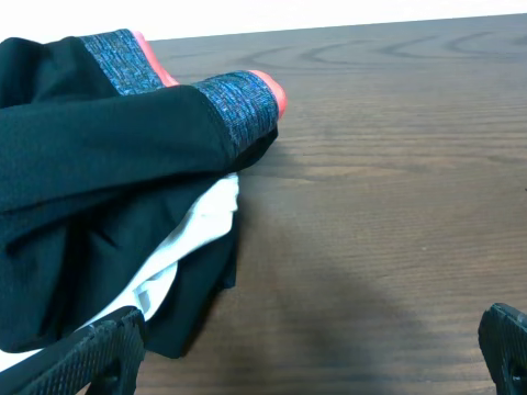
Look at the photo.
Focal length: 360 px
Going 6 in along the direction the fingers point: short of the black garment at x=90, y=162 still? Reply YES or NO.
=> NO.
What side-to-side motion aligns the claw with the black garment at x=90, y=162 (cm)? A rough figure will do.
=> 9 cm to the left.
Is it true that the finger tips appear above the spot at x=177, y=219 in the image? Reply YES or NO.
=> NO.
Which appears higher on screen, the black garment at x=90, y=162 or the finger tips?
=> The black garment at x=90, y=162.
